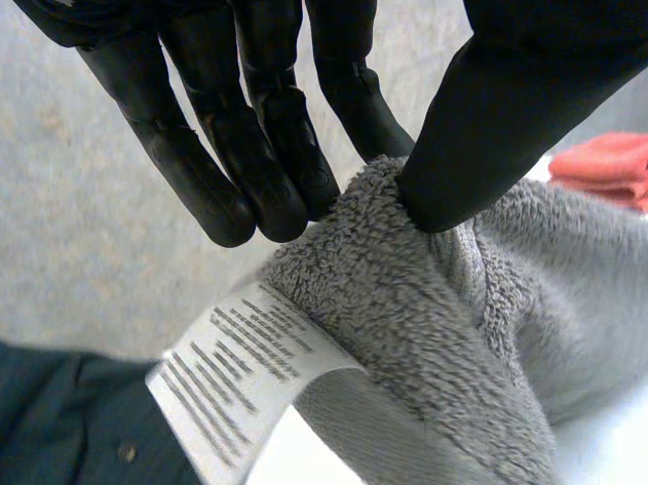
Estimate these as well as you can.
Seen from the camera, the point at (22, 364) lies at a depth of 12.6 inches.
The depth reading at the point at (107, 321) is 26.3 inches.
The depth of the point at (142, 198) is 25.7 inches.
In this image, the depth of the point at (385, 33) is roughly 30.8 inches.
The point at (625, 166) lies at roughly 23.6 inches from the camera.
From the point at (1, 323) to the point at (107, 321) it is 5.5 inches.
